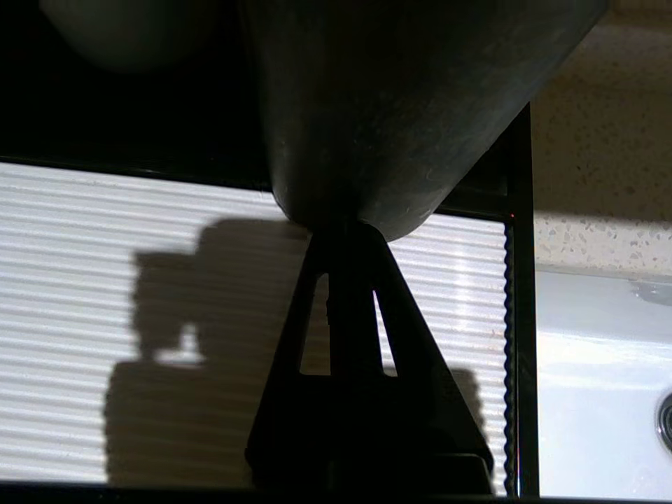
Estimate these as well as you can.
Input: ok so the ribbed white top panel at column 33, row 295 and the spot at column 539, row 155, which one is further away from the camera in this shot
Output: the spot at column 539, row 155
